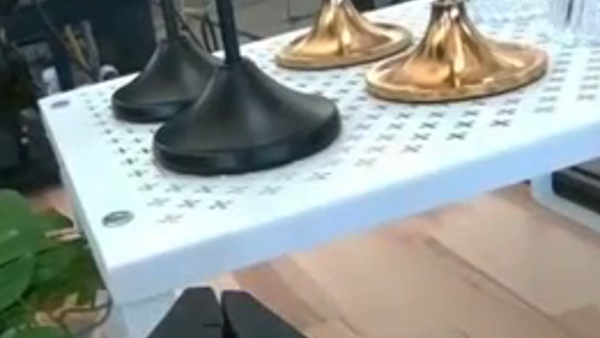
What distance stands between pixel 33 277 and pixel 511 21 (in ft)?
0.826

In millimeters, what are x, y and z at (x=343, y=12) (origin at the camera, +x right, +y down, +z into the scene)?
(19, -75, 371)

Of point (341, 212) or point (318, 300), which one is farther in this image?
point (318, 300)

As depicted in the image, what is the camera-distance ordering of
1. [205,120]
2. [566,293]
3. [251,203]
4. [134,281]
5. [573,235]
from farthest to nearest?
[573,235], [566,293], [205,120], [251,203], [134,281]

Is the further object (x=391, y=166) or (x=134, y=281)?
(x=391, y=166)

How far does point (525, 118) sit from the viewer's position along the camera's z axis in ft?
0.849

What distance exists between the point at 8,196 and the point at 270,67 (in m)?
0.147

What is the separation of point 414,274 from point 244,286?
0.339ft

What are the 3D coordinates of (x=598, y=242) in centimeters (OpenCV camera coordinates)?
(17.1, 4.4, 47.9)

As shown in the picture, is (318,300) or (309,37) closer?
(309,37)

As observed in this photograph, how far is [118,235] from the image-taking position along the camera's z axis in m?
0.214

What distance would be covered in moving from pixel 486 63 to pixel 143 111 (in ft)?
0.448

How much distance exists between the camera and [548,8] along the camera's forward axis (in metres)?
0.374

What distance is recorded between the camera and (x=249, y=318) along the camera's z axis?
92 mm

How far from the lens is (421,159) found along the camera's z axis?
0.785ft

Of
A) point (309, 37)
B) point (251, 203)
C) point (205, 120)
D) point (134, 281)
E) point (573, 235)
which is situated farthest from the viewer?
point (573, 235)

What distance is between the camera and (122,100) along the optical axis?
330mm

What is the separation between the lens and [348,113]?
29.1 cm

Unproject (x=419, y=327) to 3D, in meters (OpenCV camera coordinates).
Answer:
(0.062, 0.086, 0.419)

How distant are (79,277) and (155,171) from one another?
6.2cm

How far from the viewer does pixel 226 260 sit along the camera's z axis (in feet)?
0.695

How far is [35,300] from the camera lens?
26.6 centimetres

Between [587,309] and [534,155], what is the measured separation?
0.208 m
